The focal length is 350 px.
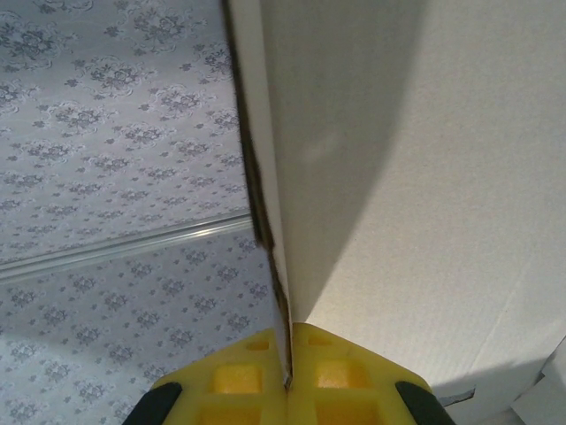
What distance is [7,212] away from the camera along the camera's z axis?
592 millimetres

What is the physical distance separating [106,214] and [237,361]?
0.714 meters

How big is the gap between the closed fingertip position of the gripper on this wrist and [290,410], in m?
0.037

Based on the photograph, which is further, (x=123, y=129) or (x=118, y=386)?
(x=118, y=386)

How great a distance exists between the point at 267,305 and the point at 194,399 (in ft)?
2.521

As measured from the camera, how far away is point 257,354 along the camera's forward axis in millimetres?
75

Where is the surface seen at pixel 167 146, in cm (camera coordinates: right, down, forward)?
(-18.6, -10.6, 54.8)

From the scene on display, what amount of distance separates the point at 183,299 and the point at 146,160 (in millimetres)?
371

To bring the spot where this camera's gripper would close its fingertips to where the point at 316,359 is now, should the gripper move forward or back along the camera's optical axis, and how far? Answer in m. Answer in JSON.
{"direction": "back", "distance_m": 0.021}

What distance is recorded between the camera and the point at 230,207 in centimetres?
82.6

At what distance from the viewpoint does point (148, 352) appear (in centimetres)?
75.0

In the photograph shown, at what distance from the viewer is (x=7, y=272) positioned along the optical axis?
0.775 m

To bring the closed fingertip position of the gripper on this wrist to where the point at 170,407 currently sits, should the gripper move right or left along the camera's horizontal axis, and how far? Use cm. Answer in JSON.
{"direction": "left", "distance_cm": 2.0}

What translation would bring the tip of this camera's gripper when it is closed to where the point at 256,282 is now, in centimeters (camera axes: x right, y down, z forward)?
(-6.6, 13.1, 73.1)

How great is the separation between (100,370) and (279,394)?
2.739 feet

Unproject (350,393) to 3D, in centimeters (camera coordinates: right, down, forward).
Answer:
(1.2, 3.2, 6.0)

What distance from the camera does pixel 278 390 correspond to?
62 mm

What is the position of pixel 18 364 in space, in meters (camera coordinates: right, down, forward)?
(-0.564, 0.320, 0.725)

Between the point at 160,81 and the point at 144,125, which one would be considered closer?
the point at 160,81

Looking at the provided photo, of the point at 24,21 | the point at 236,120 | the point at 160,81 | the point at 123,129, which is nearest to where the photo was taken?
the point at 24,21

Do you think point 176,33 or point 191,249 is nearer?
point 176,33

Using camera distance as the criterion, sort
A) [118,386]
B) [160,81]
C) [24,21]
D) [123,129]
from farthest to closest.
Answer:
[118,386]
[123,129]
[160,81]
[24,21]

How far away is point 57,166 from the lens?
51.7cm

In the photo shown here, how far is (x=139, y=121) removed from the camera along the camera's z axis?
479mm

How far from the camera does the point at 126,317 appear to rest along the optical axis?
77.6cm

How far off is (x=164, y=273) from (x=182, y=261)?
0.048 metres
